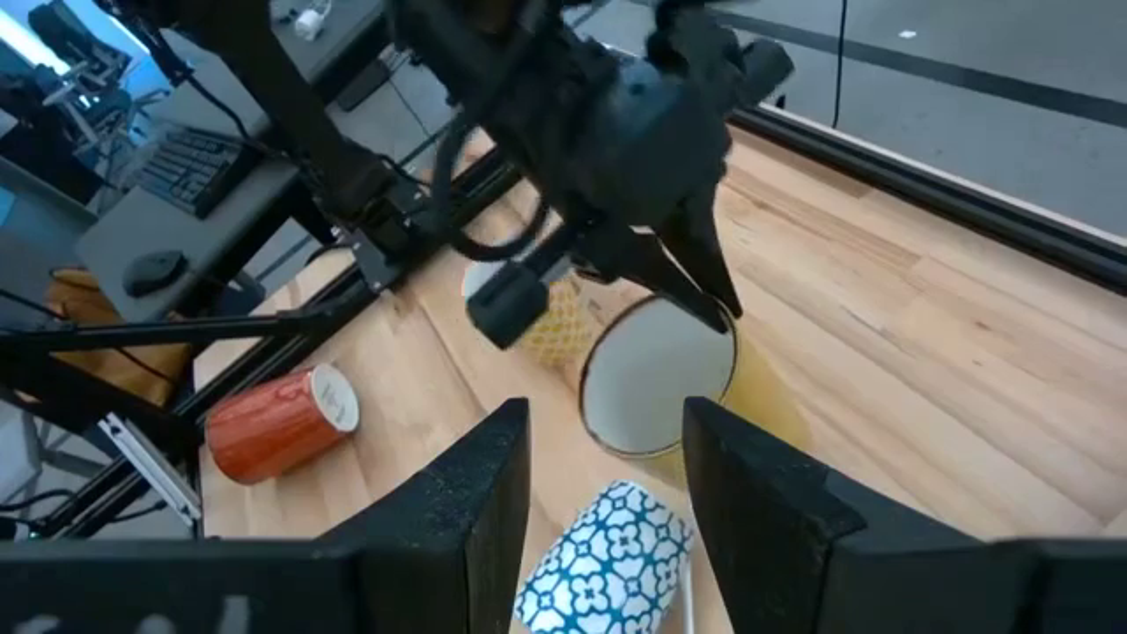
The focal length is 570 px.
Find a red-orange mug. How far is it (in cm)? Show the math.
Position in the image: (291, 416)
Opposite edges: (267, 382), (299, 464)
Apparent span = √((299 − 267)² + (464 − 382)²) = 88 px
Real span ≈ 9.0 cm
Depth = focal length × real span / apparent span = 570 × 9.0 / 88 = 58.3 cm
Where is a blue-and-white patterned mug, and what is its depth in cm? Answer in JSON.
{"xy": [601, 587], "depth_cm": 32.1}
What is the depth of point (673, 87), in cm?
18.9
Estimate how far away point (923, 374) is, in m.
0.386
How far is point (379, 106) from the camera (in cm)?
322.3
